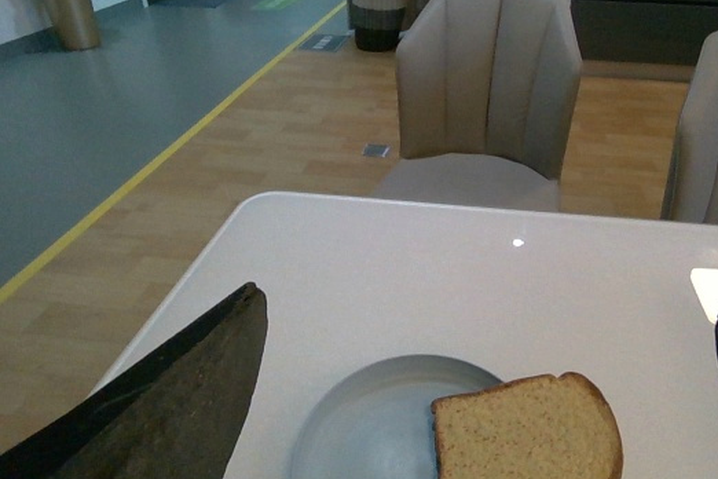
how far ahead of the gripper tips is the plate seen at (x=359, y=434) along its axis
A rough figure will do. Say it as you would aloud. twenty-three centimetres
End effector frame, image vertical: up or down toward the plate seen at (x=359, y=434)? down
gripper to the plate seen at (x=359, y=434): go left or go right? left
